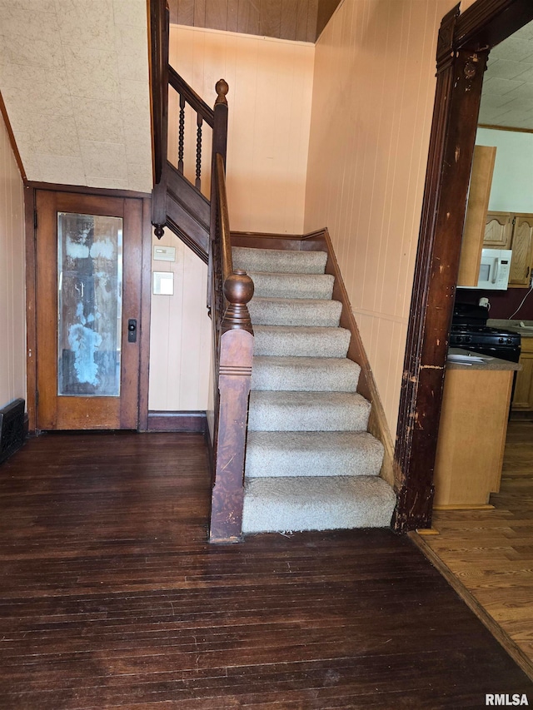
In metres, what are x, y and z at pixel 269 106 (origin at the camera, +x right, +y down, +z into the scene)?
(0.03, -2.55, 4.79)

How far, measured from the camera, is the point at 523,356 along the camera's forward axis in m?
5.05

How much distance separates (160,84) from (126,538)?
9.01ft

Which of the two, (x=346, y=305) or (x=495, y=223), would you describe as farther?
(x=495, y=223)

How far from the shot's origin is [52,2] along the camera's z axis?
2.40 m

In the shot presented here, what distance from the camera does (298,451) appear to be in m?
2.81

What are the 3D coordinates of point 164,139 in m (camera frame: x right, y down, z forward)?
(-0.77, -1.63, 3.54)

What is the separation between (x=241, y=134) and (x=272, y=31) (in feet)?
3.18

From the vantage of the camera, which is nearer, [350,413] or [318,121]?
[350,413]

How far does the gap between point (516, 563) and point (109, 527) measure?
219cm

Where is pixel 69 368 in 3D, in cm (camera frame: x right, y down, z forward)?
(-170, 11, 404)

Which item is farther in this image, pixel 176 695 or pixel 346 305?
pixel 346 305

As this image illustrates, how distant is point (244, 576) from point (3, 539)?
49.9 inches

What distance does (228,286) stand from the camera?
7.63ft

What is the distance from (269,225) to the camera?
16.6 ft

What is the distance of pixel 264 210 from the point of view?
16.4ft

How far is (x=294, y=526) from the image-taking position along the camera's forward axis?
2627mm

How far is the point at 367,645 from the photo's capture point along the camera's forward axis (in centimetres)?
183

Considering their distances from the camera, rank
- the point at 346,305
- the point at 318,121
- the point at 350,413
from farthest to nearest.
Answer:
the point at 318,121 → the point at 346,305 → the point at 350,413

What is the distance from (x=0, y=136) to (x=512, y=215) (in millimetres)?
4994

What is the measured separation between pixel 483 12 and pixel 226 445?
2343mm

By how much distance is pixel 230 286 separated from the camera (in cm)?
232

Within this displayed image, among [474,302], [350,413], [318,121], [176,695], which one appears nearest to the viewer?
[176,695]
